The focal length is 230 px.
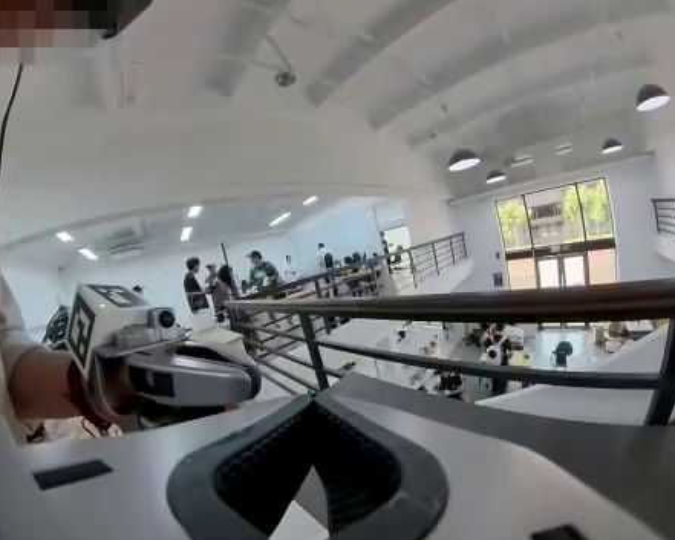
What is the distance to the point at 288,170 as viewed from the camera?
3.08 meters

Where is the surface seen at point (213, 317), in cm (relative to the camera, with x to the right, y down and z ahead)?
(-145.4, 55.0, 245.0)

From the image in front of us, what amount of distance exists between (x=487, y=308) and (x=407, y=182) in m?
5.34

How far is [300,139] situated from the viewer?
10.677 feet

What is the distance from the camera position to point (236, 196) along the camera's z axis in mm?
2539

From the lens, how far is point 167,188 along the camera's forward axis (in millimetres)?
1989

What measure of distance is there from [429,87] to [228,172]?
3622mm

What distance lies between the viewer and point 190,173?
2161 millimetres

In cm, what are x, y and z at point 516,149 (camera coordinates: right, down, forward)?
(476.1, -323.2, 501.6)

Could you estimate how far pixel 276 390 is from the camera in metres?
1.94

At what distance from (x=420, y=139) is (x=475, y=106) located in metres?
1.52

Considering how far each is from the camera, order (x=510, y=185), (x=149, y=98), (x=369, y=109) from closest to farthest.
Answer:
(x=149, y=98) < (x=369, y=109) < (x=510, y=185)

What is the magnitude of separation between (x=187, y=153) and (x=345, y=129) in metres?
2.86

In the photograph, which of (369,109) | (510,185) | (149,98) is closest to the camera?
(149,98)

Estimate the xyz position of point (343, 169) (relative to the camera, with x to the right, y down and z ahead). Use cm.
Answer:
(12.0, -175.0, 386.0)

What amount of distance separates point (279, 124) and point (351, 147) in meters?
1.49

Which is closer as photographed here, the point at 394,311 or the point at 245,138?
the point at 394,311

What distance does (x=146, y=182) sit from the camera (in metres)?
1.83

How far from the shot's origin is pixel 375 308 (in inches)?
34.82

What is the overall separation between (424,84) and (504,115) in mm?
2335

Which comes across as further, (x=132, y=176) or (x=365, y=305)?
(x=132, y=176)

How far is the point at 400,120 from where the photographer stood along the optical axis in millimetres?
4318
